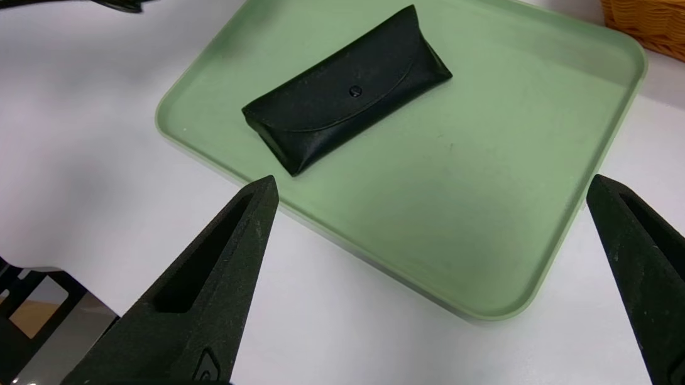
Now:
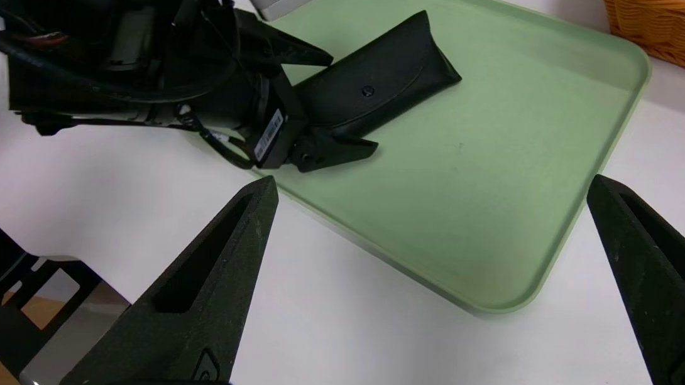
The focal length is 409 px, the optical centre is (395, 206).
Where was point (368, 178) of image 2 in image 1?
[358, 181]
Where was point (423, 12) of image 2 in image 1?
[411, 7]
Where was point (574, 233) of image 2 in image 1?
[570, 235]
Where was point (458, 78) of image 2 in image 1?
[449, 75]
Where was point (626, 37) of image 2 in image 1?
[621, 29]
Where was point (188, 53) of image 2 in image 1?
moved
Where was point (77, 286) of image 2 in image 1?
[66, 294]
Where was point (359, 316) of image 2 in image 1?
[351, 324]
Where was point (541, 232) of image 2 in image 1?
[535, 235]
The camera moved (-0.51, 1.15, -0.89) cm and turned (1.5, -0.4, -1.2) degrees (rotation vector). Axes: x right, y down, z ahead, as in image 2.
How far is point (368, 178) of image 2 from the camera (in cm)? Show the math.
Same point in image 1: (358, 181)
Lens distortion: small
Corrected for the turn = (358, 181) rotated by (-1.5, 0.4, 1.2) degrees = (361, 191)
Parallax in y = 191 − 178 = 13 px
Pixels from centre = 191 − 206 = -15 px
Depth = (focal length × move down − pixels from centre × move ahead) ÷ parallax = (409 × 1.15 − (-15) × (-0.89)) ÷ 13 = (470.35 − 13.35) ÷ 13 = 457 ÷ 13 = 35.2 cm
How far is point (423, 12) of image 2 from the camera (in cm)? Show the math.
Same point in image 1: (411, 7)
Lens distortion: small
Corrected for the turn = (411, 7) rotated by (-1.5, 0.4, 1.2) degrees = (418, 20)
Parallax in y = 20 − 12 = 8 px, too small to triangulate
Depth by eye ≈ 36.5 cm
